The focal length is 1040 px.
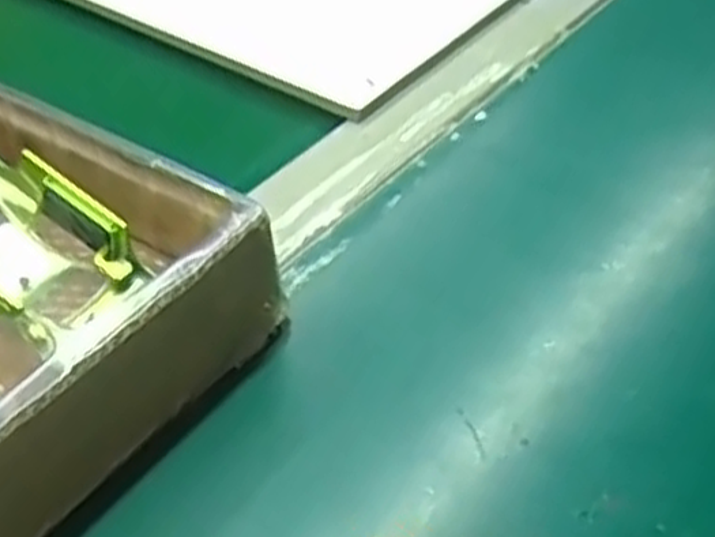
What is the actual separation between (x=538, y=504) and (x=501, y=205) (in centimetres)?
14.8

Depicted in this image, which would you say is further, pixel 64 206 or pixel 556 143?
pixel 556 143

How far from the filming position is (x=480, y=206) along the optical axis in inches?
17.22

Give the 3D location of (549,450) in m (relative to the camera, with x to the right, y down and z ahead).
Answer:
(0.063, 0.059, 0.343)

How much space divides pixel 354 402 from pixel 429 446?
0.100 feet

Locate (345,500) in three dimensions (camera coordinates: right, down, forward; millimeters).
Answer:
(-4, 74, 330)

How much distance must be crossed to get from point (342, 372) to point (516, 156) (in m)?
0.16

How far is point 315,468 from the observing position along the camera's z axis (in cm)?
33.8

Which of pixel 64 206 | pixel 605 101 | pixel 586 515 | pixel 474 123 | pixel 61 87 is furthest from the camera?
pixel 61 87

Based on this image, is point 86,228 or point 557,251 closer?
point 86,228

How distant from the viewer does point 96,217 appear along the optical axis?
37.4 centimetres

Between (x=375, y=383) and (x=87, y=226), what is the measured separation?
120 millimetres

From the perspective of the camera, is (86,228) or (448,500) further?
(86,228)

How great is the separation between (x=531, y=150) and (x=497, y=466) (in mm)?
191

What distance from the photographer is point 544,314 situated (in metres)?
0.39

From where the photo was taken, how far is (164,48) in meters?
0.53

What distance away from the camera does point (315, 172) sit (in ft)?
1.55

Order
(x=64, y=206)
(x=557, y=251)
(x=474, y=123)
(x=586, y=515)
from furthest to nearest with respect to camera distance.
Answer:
(x=474, y=123), (x=557, y=251), (x=64, y=206), (x=586, y=515)

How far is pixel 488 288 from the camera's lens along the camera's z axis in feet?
1.32

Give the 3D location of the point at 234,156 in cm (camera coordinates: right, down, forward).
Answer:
(-6.3, -5.7, 52.8)

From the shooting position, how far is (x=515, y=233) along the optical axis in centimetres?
42.6

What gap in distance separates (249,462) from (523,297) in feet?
0.42

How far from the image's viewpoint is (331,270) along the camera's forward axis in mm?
397
